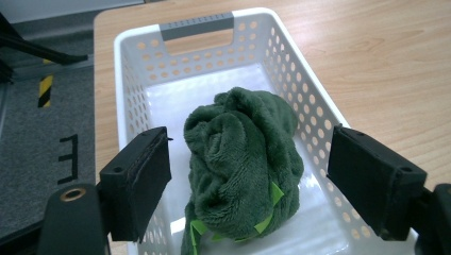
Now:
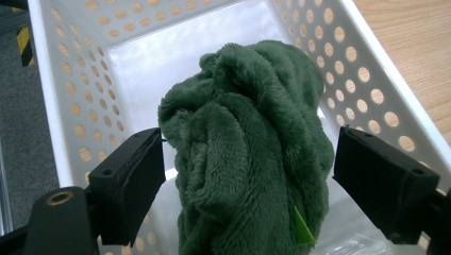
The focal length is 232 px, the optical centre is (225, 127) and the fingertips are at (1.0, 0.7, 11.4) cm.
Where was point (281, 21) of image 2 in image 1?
[270, 82]
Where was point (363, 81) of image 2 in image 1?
[319, 116]
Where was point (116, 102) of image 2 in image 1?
[147, 122]
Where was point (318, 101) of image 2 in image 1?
[293, 132]
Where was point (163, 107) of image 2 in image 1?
[190, 119]
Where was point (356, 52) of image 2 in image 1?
[314, 97]
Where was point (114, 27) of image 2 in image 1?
[154, 73]
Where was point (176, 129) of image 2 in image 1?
[197, 133]
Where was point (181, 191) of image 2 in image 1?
[194, 178]
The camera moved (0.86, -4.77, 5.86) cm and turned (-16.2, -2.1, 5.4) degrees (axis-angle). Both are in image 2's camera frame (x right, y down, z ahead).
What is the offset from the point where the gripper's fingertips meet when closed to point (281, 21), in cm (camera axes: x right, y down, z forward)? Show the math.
Match in image 1: (270, 82)
Lens distortion: small
With the camera's turn undone = (270, 82) rotated by (16.2, 2.1, -5.4) degrees = (276, 2)
Parallax in y = 2 − 21 = -19 px
Pixels from centre = 2 − 127 = -125 px
Depth = (focal length × move down − pixels from centre × move ahead) / parallax = (232 × (-4.77) − (-125) × 5.86) / (-19) = (-1106.64 − (-732.5)) / (-19) = -374.14 / (-19) = 19.7 cm
Right of the camera = (x − centre x) × depth / focal length = (281 − 225) × 19.7 / 232 = 4.8 cm
Down from the camera = (y − centre y) × depth / focal length = (21 − 127) × 19.7 / 232 = -9.0 cm
From the fingertips = (right, down, depth) − fingertips = (4.8, -9.0, 19.7) − (1.0, 0.7, 11.4) = (3.8, -9.7, 8.3) cm
Between the fingers? no
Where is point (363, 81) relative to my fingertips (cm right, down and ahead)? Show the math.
Match in image 1: (319, 116)
Lens distortion: small
With the camera's turn undone = (319, 116) rotated by (16.2, 2.1, -5.4) degrees = (331, 37)
Parallax in y = 37 − 81 = -44 px
Pixels from centre = 37 − 127 = -90 px
Depth = (focal length × move down − pixels from centre × move ahead) / parallax = (232 × (-4.77) − (-90) × 5.86) / (-44) = (-1106.64 − (-527.4)) / (-44) = -579.24 / (-44) = 13.2 cm
Right of the camera = (x − centre x) × depth / focal length = (363 − 225) × 13.2 / 232 = 7.9 cm
Down from the camera = (y − centre y) × depth / focal length = (81 − 127) × 13.2 / 232 = -2.6 cm
From the fingertips = (right, down, depth) − fingertips = (7.9, -2.6, 13.2) − (1.0, 0.7, 11.4) = (6.9, -3.3, 1.8) cm
Between the fingers? no
